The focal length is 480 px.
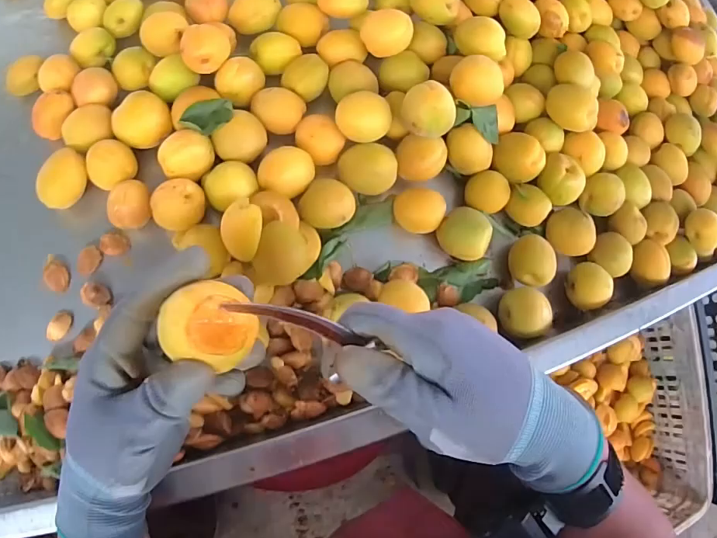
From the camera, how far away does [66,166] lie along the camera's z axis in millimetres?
330

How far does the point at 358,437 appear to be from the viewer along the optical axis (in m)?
0.324

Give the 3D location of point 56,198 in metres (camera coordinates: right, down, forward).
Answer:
(-0.247, -0.064, 0.335)

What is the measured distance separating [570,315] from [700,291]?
0.161 m

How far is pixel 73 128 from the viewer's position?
0.347m

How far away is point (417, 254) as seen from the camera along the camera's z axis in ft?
1.356

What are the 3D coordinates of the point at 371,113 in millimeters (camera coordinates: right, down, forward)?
(11, -122, 361)

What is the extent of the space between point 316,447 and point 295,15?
0.376 meters

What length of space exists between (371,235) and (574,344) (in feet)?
0.643

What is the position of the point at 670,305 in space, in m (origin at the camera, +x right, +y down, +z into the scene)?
(0.312, 0.029, 0.402)

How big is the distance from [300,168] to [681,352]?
0.672m

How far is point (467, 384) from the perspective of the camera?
0.206 metres

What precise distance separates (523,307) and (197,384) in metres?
0.275

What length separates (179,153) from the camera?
1.148 feet

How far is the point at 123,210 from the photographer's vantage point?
1.111ft

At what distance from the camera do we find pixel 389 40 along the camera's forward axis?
1.267 feet

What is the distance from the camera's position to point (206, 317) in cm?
20.7

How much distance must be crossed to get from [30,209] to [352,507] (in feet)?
2.143
